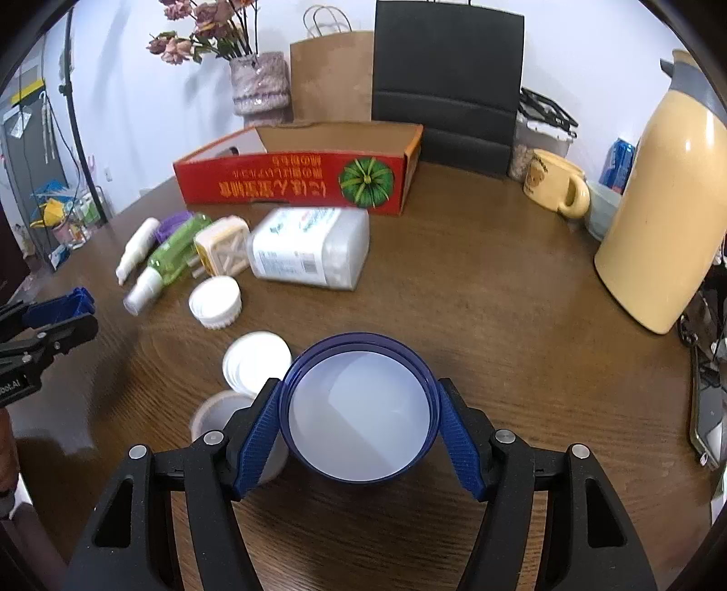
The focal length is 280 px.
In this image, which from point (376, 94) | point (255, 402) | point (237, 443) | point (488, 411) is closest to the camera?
point (237, 443)

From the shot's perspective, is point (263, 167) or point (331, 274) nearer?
point (331, 274)

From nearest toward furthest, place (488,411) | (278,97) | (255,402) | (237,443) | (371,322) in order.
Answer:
(237,443) → (255,402) → (488,411) → (371,322) → (278,97)

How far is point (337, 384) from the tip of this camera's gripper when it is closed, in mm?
16

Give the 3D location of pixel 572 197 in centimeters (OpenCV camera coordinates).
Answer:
(31.9, -16.6, 30.3)

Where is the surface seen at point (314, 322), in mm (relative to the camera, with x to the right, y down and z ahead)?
(-31, 9, 189)

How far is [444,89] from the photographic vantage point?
339 mm

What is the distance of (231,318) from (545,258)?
0.30m

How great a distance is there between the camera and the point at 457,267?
9.06 inches

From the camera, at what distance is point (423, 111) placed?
0.38 m

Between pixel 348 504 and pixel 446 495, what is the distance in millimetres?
49

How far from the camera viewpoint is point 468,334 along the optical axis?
0.592 feet

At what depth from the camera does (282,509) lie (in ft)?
0.35

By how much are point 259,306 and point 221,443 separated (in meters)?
0.14

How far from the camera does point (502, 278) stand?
0.725 ft

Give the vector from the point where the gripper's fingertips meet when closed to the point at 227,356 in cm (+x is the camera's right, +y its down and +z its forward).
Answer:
(-7.9, -0.8, 2.0)

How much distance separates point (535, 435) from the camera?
128 millimetres

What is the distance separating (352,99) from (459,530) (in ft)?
2.02

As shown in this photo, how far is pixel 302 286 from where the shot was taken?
0.21 m

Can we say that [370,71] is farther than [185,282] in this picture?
Yes

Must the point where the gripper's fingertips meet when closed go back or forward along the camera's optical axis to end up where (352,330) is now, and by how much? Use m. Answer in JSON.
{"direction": "forward", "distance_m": 0.055}

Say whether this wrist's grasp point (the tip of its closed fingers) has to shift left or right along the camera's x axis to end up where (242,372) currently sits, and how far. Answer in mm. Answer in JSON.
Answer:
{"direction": "left", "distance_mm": 67}

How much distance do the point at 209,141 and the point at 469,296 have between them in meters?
0.89

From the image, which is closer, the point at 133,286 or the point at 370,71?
the point at 133,286

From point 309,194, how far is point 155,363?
0.763 ft

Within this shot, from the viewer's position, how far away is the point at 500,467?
6.2cm

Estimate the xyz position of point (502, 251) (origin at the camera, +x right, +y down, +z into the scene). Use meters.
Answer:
(0.143, -0.057, 0.250)
